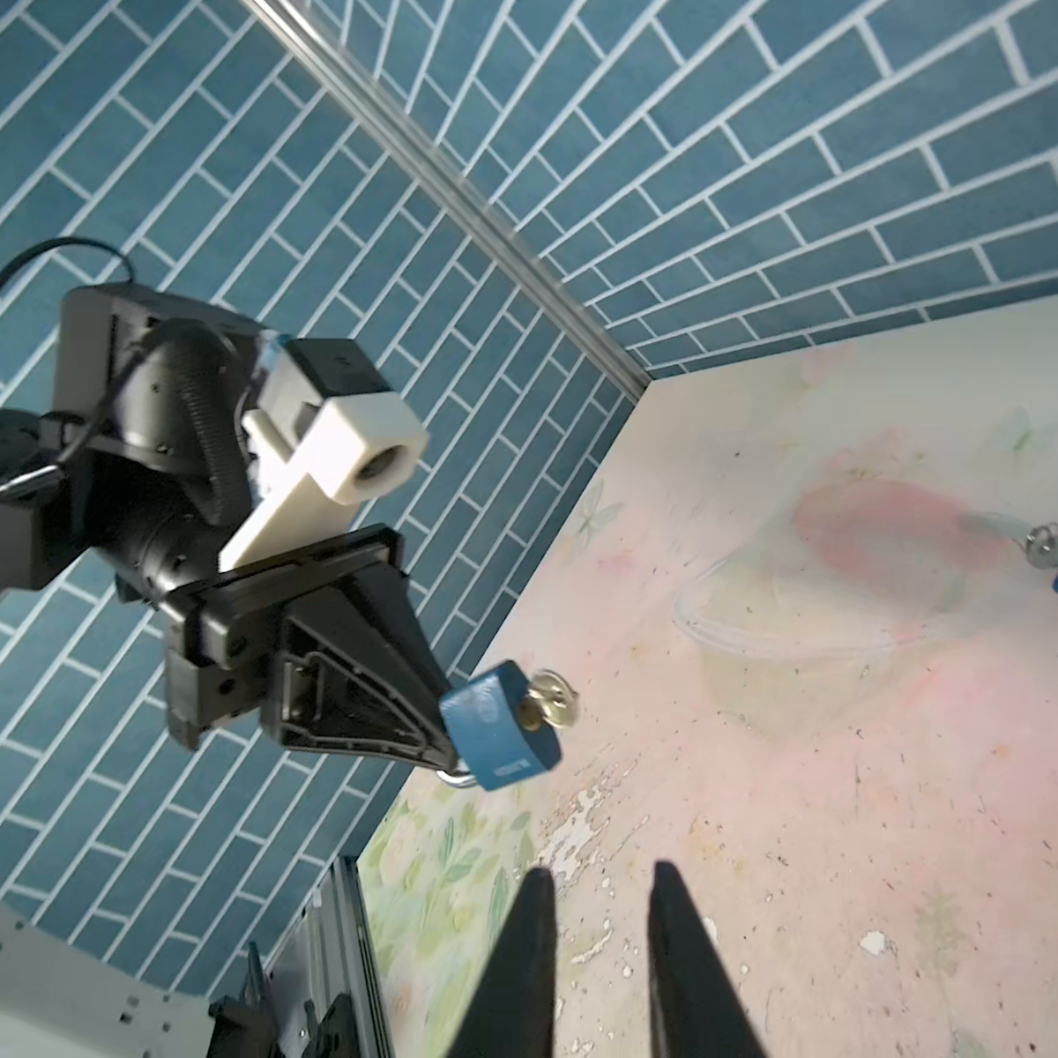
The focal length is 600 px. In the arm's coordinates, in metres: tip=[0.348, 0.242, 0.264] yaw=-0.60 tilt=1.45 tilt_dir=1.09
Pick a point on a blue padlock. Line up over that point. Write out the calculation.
Blue padlock: at (502, 740)
Spot straight below the gripper: (585, 895)
Error right in the image ≈ -0.062 m
Error up in the image ≈ 0.074 m
Image right, in the arm's axes = (cos(yaw), sin(yaw)) = (cos(-0.60), sin(-0.60)) = (0.825, -0.565)
Image up, in the arm's axes = (-sin(yaw), cos(yaw)) = (0.565, 0.825)
Move = error right × image right + error up × image up = -0.062 × (0.825, -0.565) + 0.074 × (0.565, 0.825) = (-0.009, 0.096) m
Target = tip + move = (0.348, 0.242) + (-0.009, 0.096) = (0.339, 0.338) m
Length of the move = √((-0.009)² + 0.096²) = 0.096 m
Lined up before the move (within 0.02 m)? 0.096 ≥ 0.02, so no
